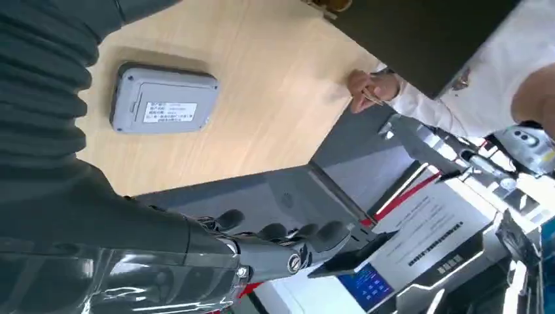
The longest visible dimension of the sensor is 4.9 inches.
